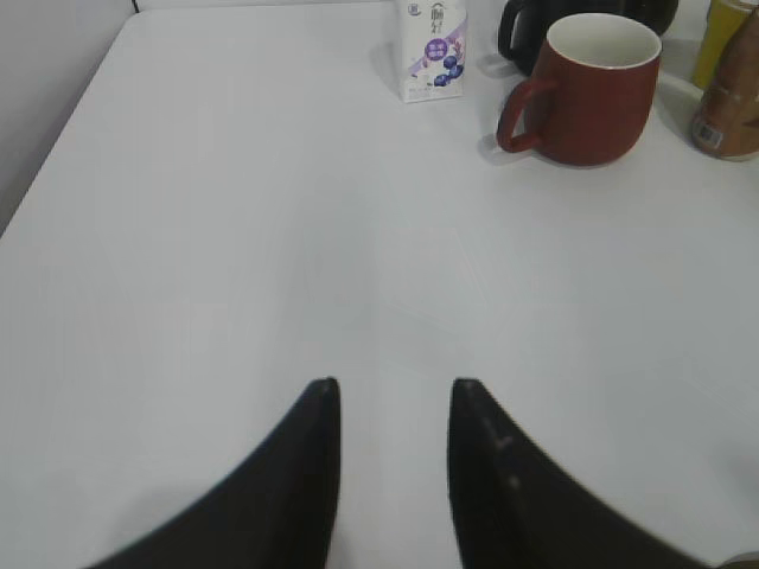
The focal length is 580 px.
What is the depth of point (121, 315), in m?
0.36
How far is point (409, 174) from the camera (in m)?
0.45
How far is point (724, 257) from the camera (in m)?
0.38
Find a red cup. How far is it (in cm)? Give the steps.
Location: (595, 89)
Edge pixels: (529, 75), (651, 103)
Span in pixels = sqrt((651 - 529)^2 + (103 - 75)^2) = 125 px
True span ≈ 8.6 cm
Depth = focal length * true span / span in pixels = 580 * 8.6 / 125 = 39.9 cm
